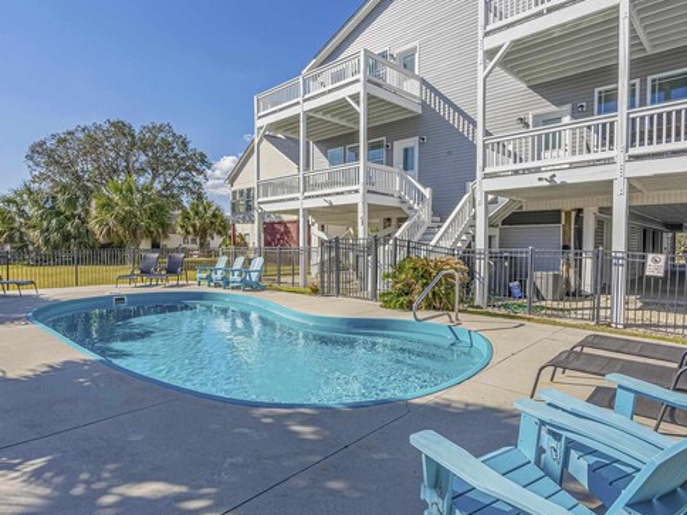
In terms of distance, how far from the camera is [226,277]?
14.4 m

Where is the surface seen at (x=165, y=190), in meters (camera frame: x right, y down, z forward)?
(-17.11, -6.41, 39.02)

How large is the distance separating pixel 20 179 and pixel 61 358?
112 feet

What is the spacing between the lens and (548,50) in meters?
11.1

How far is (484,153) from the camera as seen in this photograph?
1115 cm

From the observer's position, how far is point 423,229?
44.5 feet

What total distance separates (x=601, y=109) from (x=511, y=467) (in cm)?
1304

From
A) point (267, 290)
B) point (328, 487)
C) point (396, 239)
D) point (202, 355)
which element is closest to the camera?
point (328, 487)

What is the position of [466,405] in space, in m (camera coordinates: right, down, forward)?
(1.20, 1.45, 4.09)

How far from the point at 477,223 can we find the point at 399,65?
7.78 m

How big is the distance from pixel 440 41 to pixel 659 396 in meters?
15.5

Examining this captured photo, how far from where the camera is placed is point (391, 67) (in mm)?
14498

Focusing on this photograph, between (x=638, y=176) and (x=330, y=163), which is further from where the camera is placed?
(x=330, y=163)

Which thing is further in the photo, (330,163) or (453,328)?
(330,163)

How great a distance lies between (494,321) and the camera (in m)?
8.48

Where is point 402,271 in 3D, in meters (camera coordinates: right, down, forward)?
(1.44, 0.35, 10.16)

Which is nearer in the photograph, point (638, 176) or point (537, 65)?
point (638, 176)

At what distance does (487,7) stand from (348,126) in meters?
7.33

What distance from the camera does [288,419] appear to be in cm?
373

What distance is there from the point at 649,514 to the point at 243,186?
1040 inches

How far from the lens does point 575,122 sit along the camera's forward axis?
370 inches

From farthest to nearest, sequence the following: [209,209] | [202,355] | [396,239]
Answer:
[209,209]
[396,239]
[202,355]

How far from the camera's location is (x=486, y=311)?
9559 millimetres
